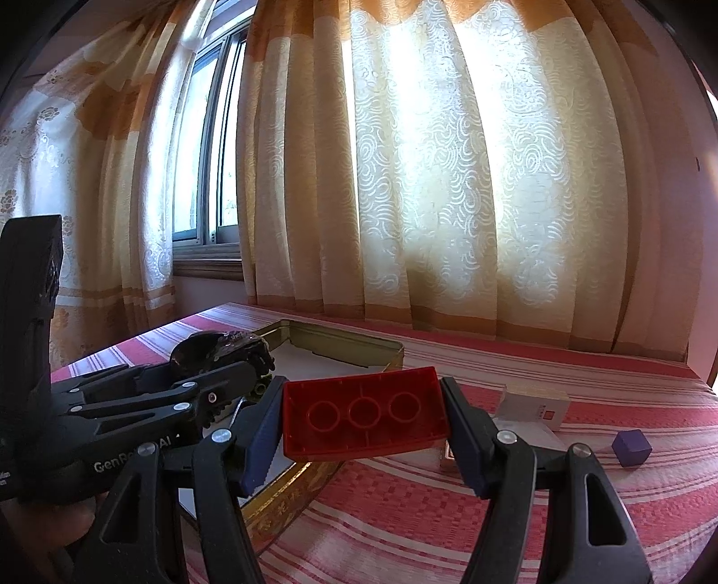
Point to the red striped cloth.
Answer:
[437,516]

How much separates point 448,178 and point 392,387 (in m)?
0.416

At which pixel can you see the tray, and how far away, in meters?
(341, 344), 0.378 meters

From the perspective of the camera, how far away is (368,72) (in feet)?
1.240

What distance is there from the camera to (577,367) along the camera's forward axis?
0.344m

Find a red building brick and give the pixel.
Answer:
(366, 418)

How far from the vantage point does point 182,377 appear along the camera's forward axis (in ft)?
0.496

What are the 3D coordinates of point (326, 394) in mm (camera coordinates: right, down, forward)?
(-14, 34, 106)

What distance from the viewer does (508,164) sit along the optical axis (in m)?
0.374

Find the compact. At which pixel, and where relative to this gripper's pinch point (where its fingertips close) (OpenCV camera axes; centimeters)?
(216, 353), offset (-9.4, -0.9, 2.6)

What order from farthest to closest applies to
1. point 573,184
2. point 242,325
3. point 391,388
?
1. point 242,325
2. point 573,184
3. point 391,388

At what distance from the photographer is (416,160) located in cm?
45.8

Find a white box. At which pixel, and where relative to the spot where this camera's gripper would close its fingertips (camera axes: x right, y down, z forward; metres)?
(534, 407), offset (0.172, 0.061, 0.096)

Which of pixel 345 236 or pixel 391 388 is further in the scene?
pixel 345 236

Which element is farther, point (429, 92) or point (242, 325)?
point (242, 325)

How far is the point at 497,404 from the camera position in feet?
0.935

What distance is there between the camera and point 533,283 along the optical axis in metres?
0.408

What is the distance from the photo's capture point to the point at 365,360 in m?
0.364

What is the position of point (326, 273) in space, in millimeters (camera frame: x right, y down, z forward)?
(-73, -73, 551)

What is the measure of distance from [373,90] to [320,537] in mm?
612

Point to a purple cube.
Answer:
[632, 447]

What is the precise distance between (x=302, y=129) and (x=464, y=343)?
1.718 ft

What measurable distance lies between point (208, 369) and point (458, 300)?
420 millimetres
